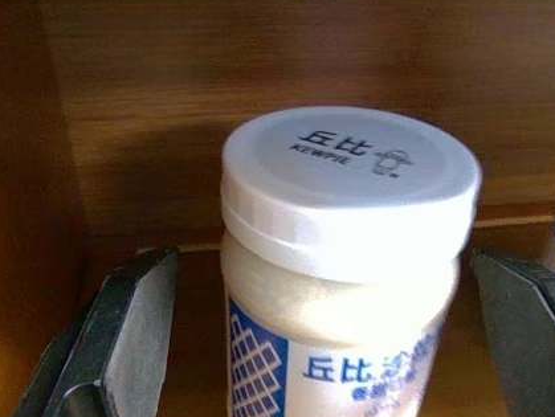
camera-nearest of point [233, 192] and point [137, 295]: Point [137, 295]
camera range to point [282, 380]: 12.0 cm
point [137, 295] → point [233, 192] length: 3.2 cm
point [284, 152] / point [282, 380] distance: 5.3 cm
